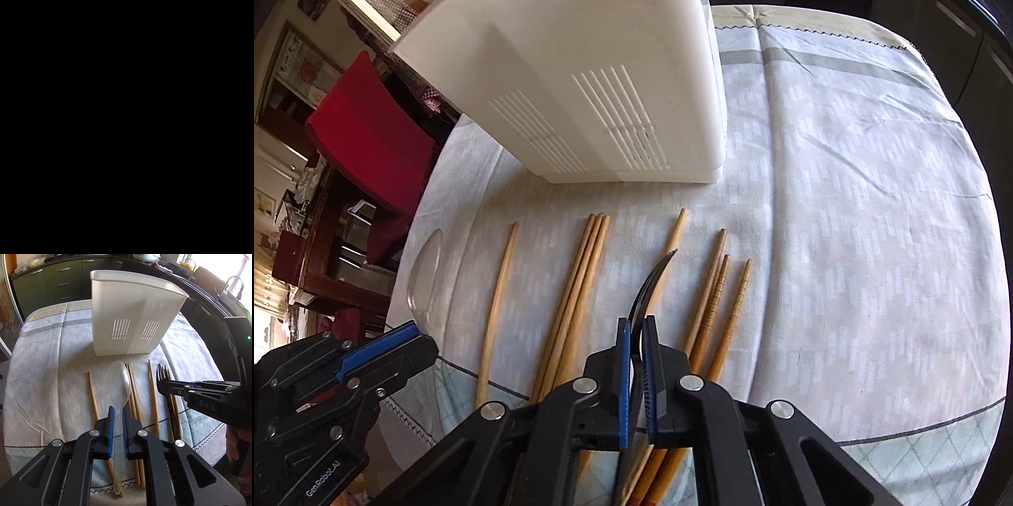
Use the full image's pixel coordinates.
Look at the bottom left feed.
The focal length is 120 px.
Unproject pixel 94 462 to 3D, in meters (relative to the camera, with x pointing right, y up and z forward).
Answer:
(-0.047, -0.130, 0.151)

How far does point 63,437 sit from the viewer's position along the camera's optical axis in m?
0.157

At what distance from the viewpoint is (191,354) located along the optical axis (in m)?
0.308

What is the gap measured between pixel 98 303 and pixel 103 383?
0.136m

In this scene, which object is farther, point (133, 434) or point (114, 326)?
point (114, 326)

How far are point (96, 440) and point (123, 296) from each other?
6.02 inches

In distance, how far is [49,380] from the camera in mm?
193

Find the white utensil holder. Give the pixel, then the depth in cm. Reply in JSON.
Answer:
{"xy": [134, 318], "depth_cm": 16.1}

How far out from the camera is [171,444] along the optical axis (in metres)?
0.072

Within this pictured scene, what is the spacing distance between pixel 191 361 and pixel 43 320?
44.3 centimetres

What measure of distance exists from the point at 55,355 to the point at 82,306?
0.679 ft

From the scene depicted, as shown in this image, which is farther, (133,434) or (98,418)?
(98,418)

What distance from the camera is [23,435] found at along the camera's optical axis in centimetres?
13.6

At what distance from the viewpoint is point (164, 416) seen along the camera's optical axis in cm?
21.0

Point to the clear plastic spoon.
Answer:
[118, 382]

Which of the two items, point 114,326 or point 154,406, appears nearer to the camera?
point 114,326

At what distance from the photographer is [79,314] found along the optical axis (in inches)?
11.36

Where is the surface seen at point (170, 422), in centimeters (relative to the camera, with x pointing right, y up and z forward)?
(8.6, -8.1, 20.6)

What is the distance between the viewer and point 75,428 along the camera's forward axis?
16.9 centimetres
